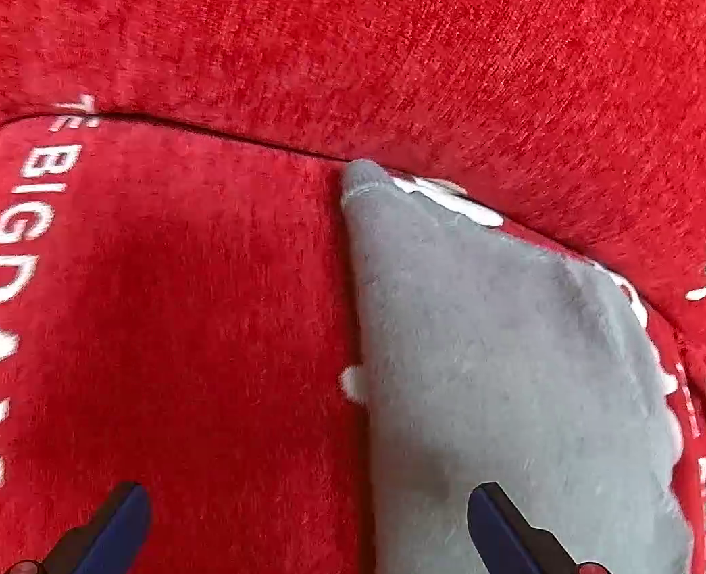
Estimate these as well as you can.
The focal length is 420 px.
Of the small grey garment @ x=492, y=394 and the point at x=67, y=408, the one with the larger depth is the small grey garment @ x=492, y=394.
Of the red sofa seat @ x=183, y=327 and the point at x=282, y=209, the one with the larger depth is the point at x=282, y=209.
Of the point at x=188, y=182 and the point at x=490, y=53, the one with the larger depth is the point at x=188, y=182.
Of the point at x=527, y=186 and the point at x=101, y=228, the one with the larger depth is the point at x=527, y=186.
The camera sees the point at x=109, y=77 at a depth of 17cm.
